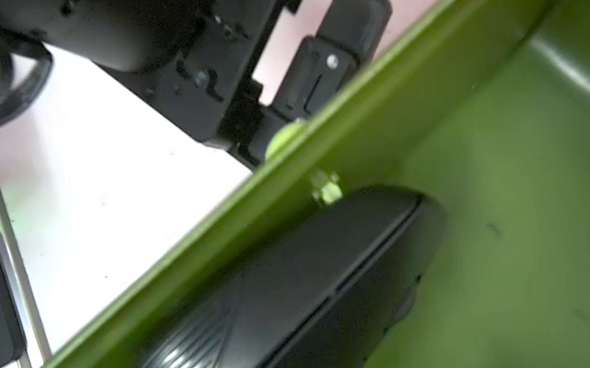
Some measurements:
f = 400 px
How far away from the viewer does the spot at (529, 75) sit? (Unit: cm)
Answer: 16.4
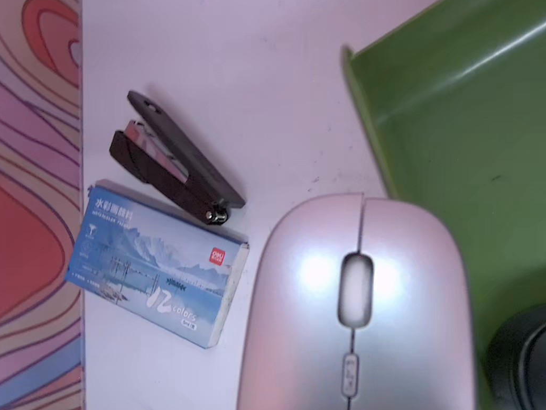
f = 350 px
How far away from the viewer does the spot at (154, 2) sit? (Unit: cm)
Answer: 45.7
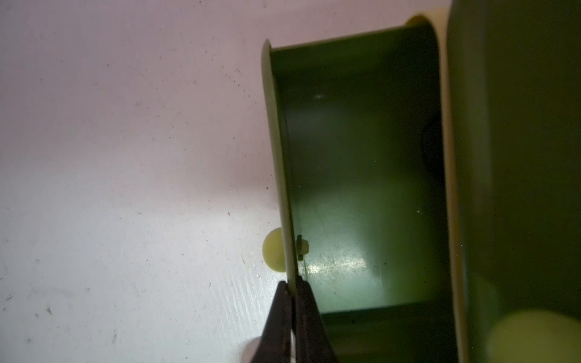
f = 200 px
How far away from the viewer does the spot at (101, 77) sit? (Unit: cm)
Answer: 14.9
